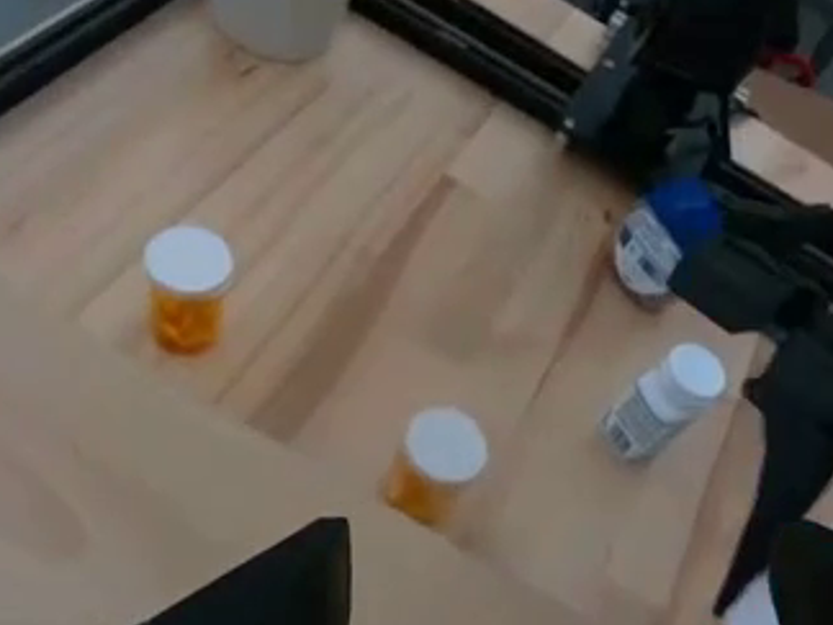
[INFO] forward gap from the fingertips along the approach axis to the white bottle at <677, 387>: 38.5 centimeters.
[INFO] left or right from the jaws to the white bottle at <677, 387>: Right.
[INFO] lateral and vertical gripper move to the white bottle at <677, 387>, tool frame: 9.8 centimeters to the right, then 10.0 centimeters down.
